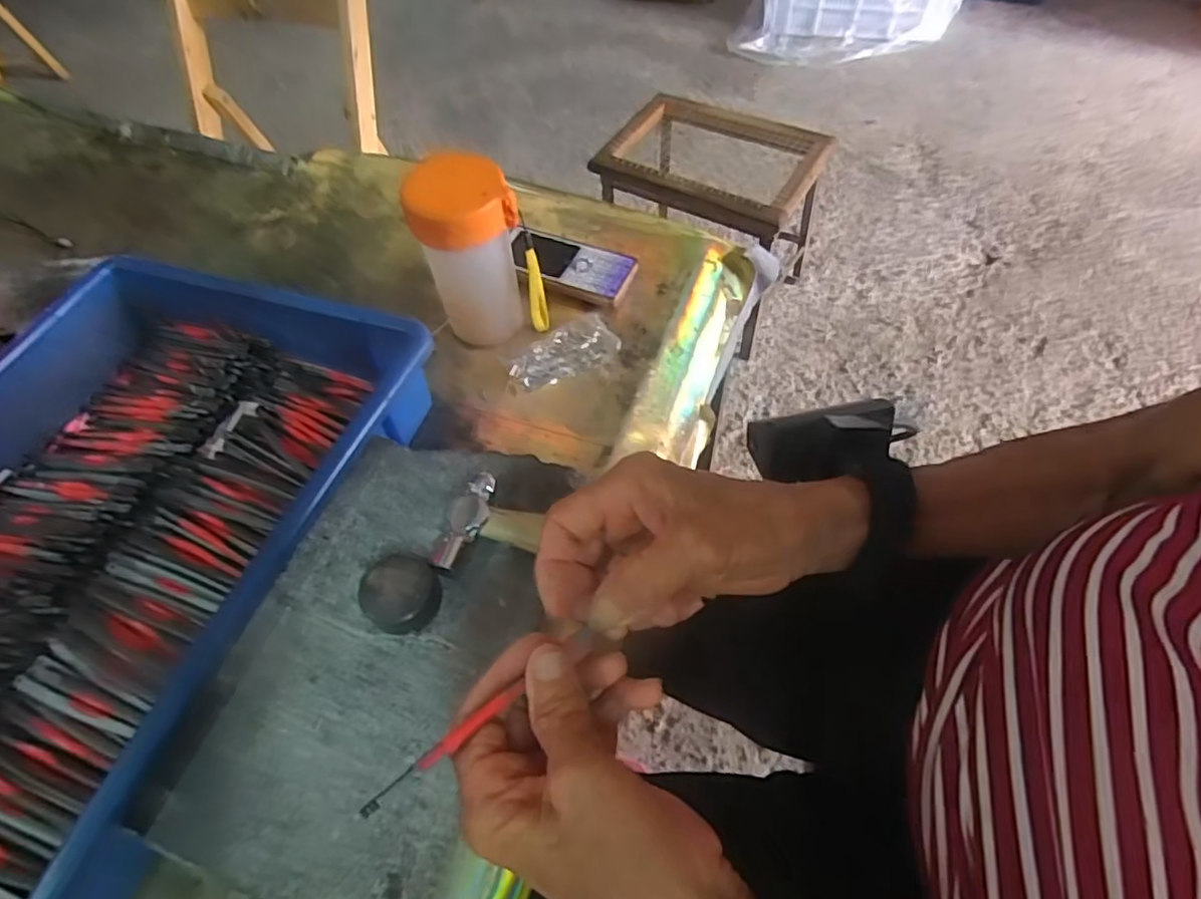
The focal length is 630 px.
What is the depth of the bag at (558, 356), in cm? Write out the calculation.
Opposite edges: (509, 379), (619, 337)
Real size ≈ 9.4 cm
Size in the image = sqrt((619 - 509)^2 + (379 - 337)^2) = 118 px
Depth = focal length * real size / size in the image = 630 * 9.4 / 118 = 50.2 cm
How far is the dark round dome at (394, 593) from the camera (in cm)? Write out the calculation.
Opposite edges: (357, 593), (442, 593)
Real size ≈ 4.5 cm
Size in the image = 442 - 357 = 85 px
Depth = focal length * real size / size in the image = 630 * 4.5 / 85 = 33.4 cm
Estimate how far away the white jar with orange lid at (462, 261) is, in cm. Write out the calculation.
Opposite edges: (433, 152), (511, 337)
Real size ≈ 14.9 cm
Size in the image = sqrt((511 - 433)^2 + (337 - 152)^2) = 201 px
Depth = focal length * real size / size in the image = 630 * 14.9 / 201 = 46.7 cm
